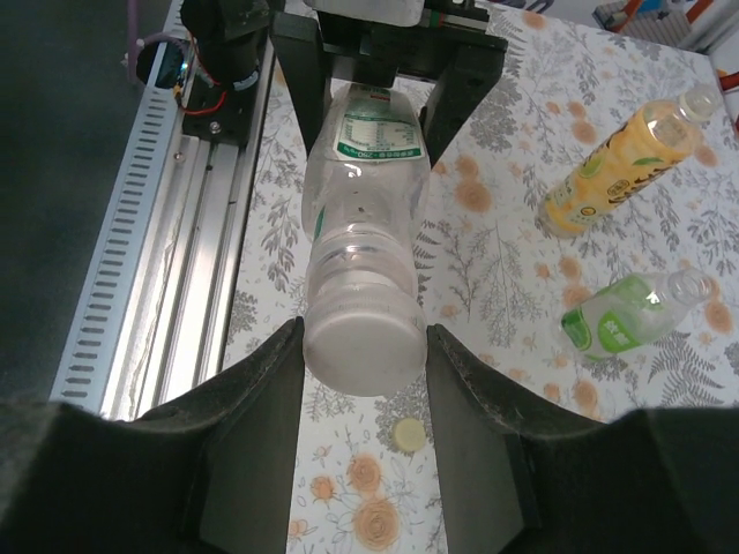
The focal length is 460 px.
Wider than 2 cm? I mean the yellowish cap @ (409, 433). yes
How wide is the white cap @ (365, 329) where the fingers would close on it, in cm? 3.7
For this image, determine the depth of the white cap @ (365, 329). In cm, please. 13.2
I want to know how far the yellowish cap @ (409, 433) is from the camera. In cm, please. 42.3
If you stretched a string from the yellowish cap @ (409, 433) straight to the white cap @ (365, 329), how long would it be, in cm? 32.1
